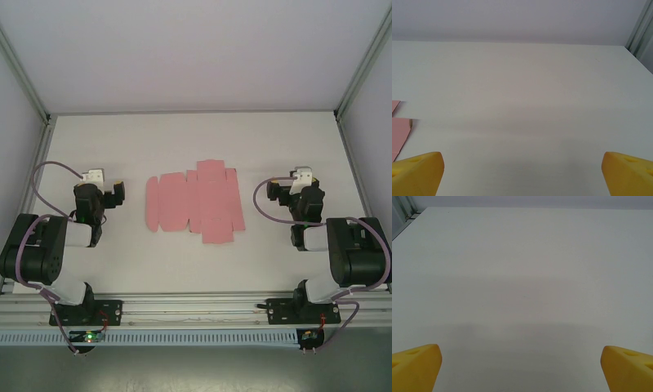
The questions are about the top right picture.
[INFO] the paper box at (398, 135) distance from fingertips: 20.1 cm
